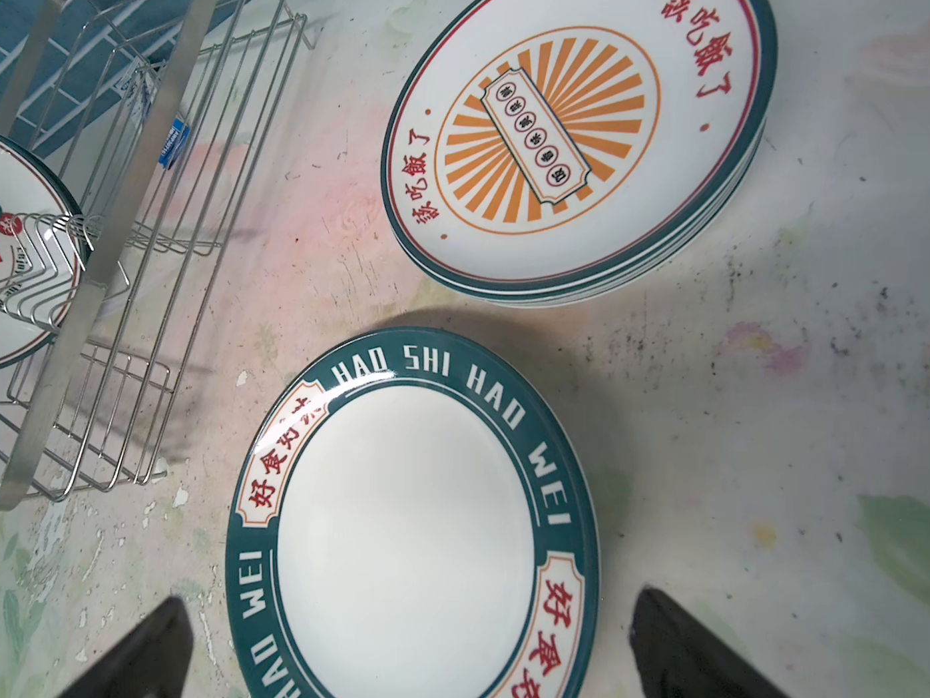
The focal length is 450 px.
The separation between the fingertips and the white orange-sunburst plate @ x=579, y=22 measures 27.0 cm.
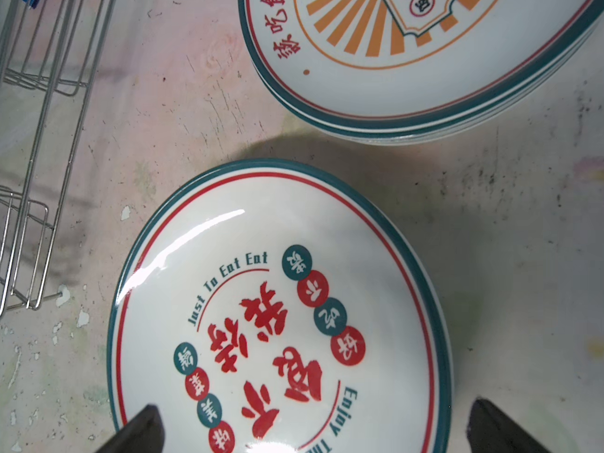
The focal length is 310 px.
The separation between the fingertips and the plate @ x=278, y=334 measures 8.5 cm.
